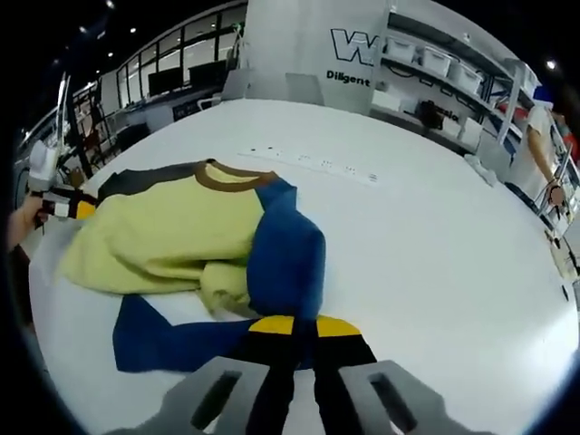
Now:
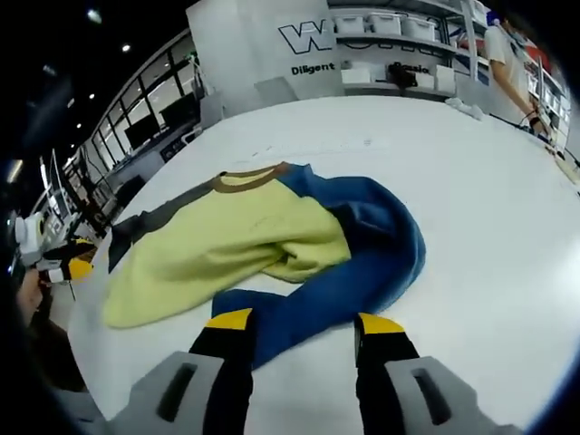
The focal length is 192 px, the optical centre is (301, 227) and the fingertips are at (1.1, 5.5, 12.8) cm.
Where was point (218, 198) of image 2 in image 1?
[194, 188]
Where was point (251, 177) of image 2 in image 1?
[234, 177]
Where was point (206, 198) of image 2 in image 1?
[183, 182]
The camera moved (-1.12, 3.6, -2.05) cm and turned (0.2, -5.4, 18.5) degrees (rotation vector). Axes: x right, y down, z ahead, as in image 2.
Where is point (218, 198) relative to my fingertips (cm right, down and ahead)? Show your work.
Match in image 1: (194, 188)
Lens distortion: large, but it has little effect on this depth
Without the rotation = (194, 188) rotated by (-0.2, 5.4, -18.5) degrees = (210, 222)
Shift in y = 222 − 198 = 24 px
Pixels from centre = 222 − 227 = -5 px
Depth = (focal length × move down − pixels from centre × move ahead) ÷ shift = (192 × 3.6 − (-5) × (-2.05)) ÷ 24 = (691.2 − 10.25) ÷ 24 = 680.95 ÷ 24 = 28.4 cm
Right of the camera ≈ -13.1 cm
Down from the camera ≈ -4.6 cm
From the fingertips = (right, down, depth) − fingertips = (-13.1, -4.6, 28.4) − (1.1, 5.5, 12.8) = (-14.2, -10.1, 15.6) cm
Would closing now pinch that exact spot? no
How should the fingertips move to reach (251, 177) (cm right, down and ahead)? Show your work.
Match in image 1: (234, 177)
Lens distortion: small
Without the rotation = (234, 177) rotated by (-0.2, 5.4, -18.5) degrees = (242, 199)
Shift in y = 199 − 177 = 22 px
Pixels from centre = 199 − 227 = -28 px
Depth = (focal length × move down − pixels from centre × move ahead) ÷ shift = (192 × 3.6 − (-28) × (-2.05)) ÷ 22 = (691.2 − 57.4) ÷ 22 = 633.8 ÷ 22 = 28.8 cm
Right of the camera ≈ -7.8 cm
Down from the camera ≈ -8.0 cm
From the fingertips = (right, down, depth) − fingertips = (-7.8, -8.0, 28.8) − (1.1, 5.5, 12.8) = (-8.9, -13.5, 16.0) cm
Would closing now pinch that exact spot? no
